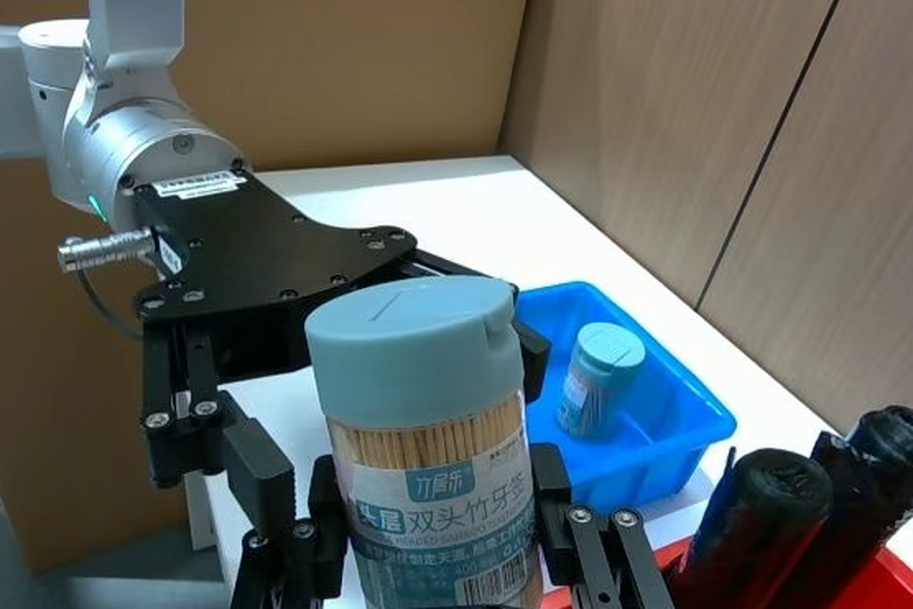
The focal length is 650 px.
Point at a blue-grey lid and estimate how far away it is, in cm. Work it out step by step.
Position in the image: (417, 351)
Edges: (314, 369), (517, 335)
Apparent size = sqrt((517 - 314)**2 + (369 - 335)**2) = 206 px
Real size ~ 4.3 cm
Distance from the camera = focal length * real size / apparent size = 650 * 4.3 / 206 = 13.6 cm
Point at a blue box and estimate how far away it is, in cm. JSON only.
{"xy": [673, 418], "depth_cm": 47.4}
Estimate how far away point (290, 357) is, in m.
0.18
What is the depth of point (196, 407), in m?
0.14
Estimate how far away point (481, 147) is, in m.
0.92
